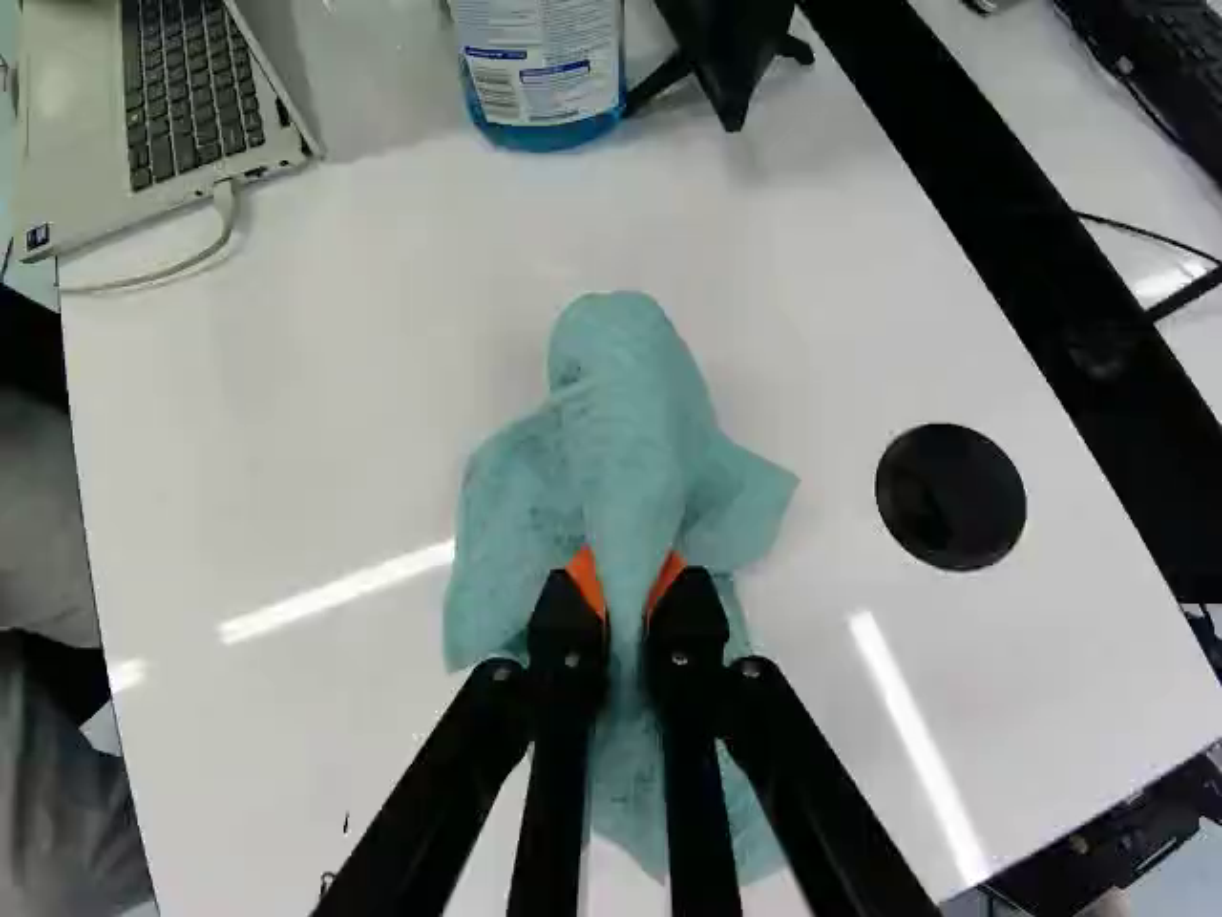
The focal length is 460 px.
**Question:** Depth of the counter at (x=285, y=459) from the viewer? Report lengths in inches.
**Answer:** about 10.9 in

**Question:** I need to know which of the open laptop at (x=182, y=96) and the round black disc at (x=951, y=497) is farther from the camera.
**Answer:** the open laptop

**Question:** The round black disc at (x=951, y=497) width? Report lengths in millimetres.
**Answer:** about 90 mm

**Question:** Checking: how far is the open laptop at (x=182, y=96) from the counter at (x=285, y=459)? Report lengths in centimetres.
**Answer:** about 30.2 cm

